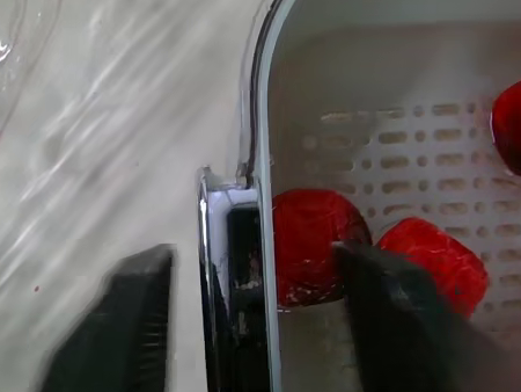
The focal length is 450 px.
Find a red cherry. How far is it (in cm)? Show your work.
Location: (313, 219)
Endpoints: (320, 189), (325, 300)
Apparent size = √((325 - 320)² + (300 - 189)²) = 111 px
Actual size ≈ 2.8 cm
Distance = focal length × actual size / apparent size = 450 × 2.8 / 111 = 11.4 cm
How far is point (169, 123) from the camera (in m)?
0.158
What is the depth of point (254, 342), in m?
0.080
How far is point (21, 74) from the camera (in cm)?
15.6
